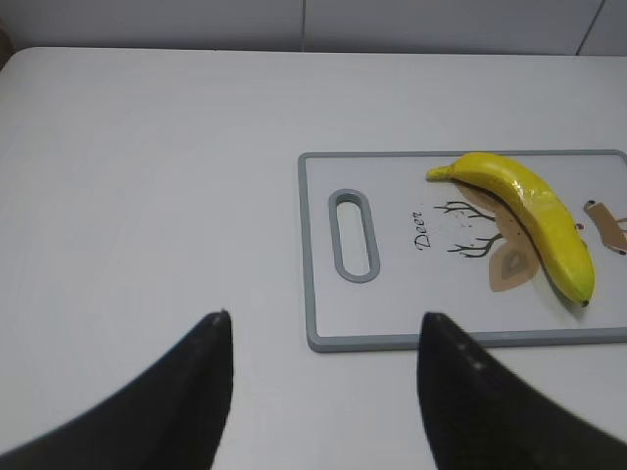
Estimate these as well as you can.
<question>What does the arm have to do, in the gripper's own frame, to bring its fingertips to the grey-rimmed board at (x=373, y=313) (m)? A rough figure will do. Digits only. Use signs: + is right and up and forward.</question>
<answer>[+0.04, -0.14, +0.24]</answer>
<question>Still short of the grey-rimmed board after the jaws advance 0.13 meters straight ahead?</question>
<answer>yes</answer>
